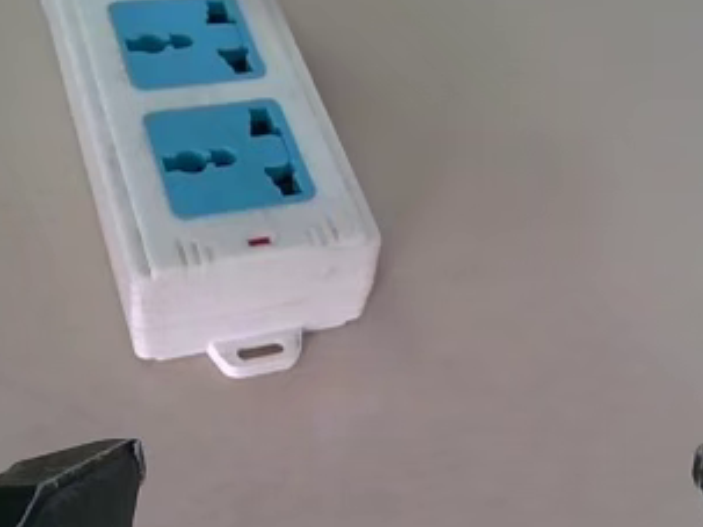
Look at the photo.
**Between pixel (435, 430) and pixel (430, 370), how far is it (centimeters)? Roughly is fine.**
Around 2 centimeters

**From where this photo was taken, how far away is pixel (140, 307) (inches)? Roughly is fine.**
Around 8 inches

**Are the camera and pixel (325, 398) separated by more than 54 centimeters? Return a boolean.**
False

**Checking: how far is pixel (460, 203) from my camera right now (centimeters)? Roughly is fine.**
Around 29 centimeters

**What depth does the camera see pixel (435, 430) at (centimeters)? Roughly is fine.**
Around 23 centimeters

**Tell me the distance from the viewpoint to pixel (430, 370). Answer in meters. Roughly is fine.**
Around 0.24 meters

